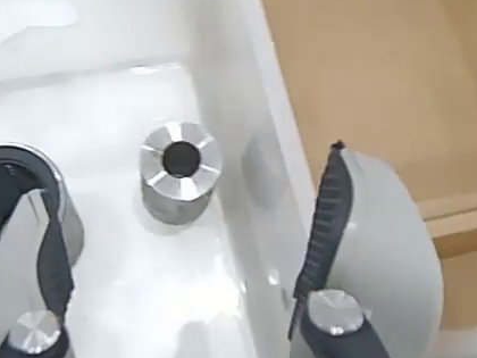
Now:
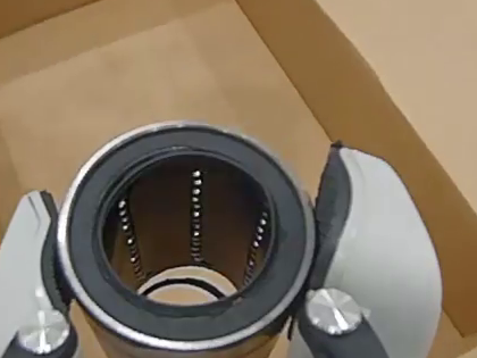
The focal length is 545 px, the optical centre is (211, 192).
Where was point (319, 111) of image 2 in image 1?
out of view
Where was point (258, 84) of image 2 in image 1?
out of view
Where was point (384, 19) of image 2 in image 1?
out of view
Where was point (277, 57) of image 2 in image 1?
out of view
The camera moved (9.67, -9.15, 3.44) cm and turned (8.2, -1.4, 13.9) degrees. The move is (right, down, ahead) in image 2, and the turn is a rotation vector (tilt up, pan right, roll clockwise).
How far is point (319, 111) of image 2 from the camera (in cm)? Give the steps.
Same point in image 1: out of view, so can't triangulate
Estimated depth ≈ 33.2 cm
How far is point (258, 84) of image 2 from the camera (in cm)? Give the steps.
Same point in image 1: out of view, so can't triangulate
Estimated depth ≈ 35.0 cm
